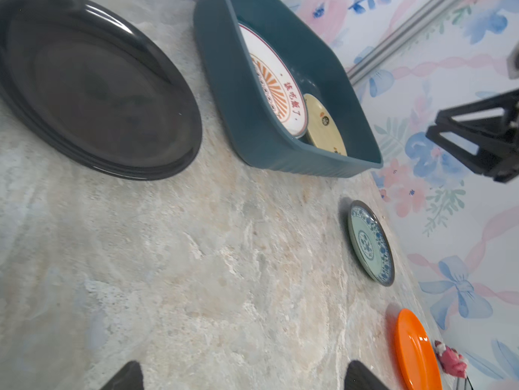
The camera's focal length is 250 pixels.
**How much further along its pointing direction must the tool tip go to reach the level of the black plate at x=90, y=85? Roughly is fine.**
16 cm.

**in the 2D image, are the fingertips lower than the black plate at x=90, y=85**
Yes.

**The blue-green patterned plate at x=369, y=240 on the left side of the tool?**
No.

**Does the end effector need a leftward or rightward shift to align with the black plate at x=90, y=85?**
Left.

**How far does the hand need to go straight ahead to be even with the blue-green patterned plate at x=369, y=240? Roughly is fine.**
35 cm.

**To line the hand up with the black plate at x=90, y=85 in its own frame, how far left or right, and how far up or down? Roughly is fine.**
Left: 12 cm and up: 9 cm.

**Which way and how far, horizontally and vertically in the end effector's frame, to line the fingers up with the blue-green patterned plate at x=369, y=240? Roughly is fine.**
Right: 23 cm and down: 15 cm.

